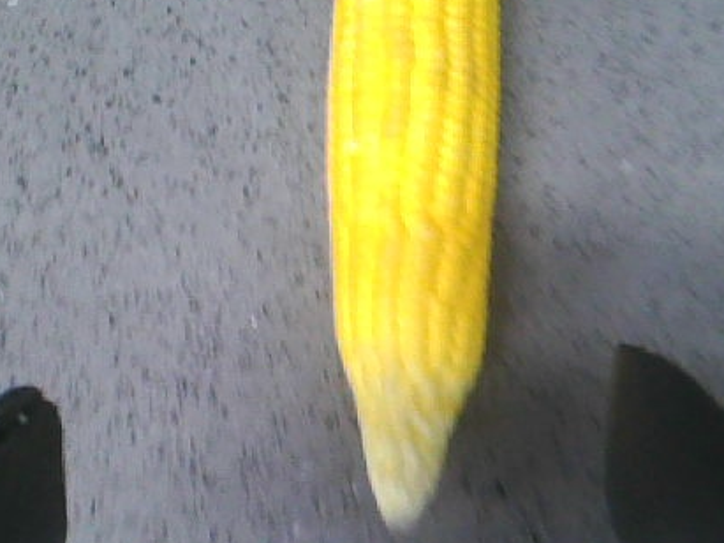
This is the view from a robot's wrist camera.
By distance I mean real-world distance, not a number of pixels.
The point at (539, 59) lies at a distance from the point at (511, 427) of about 4.6 in.
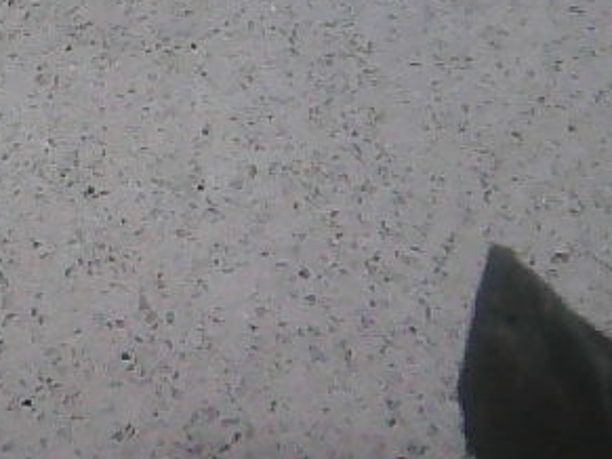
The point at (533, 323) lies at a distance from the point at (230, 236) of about 8.0 in.
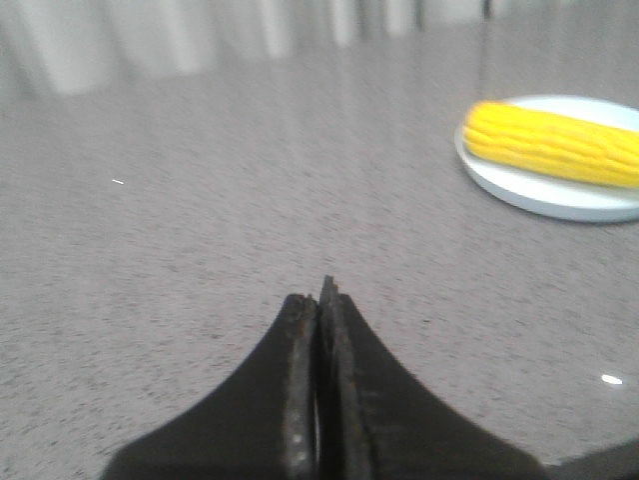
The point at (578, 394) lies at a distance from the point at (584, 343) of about 1.4 in.
